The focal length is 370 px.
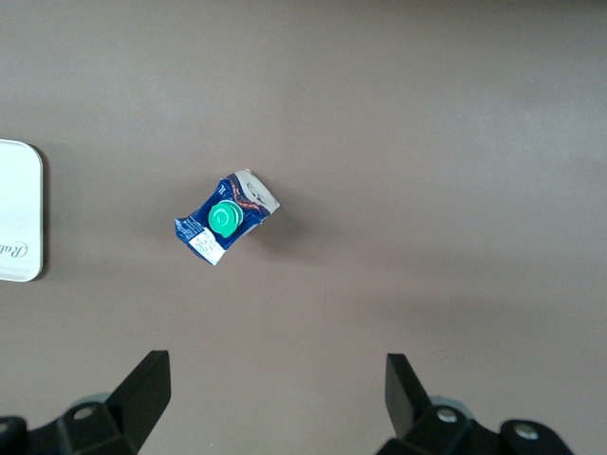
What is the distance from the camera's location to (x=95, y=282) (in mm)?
599

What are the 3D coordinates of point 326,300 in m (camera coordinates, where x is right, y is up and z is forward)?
(0.034, -0.116, 0.597)

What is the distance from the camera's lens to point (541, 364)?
2.009ft

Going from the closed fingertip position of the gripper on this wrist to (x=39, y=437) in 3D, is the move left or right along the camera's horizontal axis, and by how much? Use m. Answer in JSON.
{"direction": "left", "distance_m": 0.065}

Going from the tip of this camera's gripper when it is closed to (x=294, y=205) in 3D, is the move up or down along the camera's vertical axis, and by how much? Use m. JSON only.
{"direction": "up", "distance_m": 0.096}

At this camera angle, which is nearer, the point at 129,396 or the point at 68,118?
the point at 129,396

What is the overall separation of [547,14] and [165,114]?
56.8 cm

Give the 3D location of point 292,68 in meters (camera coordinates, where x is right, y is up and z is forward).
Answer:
(-0.019, 0.233, 0.532)

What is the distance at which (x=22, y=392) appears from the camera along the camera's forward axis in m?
0.638

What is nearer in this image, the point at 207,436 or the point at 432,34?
the point at 432,34

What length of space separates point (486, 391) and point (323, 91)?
0.565m

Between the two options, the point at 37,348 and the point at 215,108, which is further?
the point at 37,348

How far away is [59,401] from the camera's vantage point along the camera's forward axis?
25.20 inches

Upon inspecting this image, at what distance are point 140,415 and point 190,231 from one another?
269 millimetres

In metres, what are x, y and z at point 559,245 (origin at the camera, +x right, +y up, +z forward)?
(0.400, -0.025, 0.574)

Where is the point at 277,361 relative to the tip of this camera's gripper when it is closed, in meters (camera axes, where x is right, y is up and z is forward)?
(-0.037, -0.165, 0.455)

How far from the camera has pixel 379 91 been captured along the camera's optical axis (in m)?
0.536

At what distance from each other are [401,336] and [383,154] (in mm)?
299

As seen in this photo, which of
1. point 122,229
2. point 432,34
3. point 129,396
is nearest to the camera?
point 129,396

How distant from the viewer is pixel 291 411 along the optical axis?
637 mm

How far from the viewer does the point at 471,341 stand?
607 mm

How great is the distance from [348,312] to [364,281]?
0.059m

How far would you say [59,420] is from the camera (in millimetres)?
104

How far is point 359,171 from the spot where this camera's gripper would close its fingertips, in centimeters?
43.1

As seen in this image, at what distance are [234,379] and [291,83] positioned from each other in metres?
0.490

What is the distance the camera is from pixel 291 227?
1.890 feet

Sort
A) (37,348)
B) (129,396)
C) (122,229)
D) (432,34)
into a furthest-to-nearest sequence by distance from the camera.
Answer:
(37,348), (122,229), (432,34), (129,396)
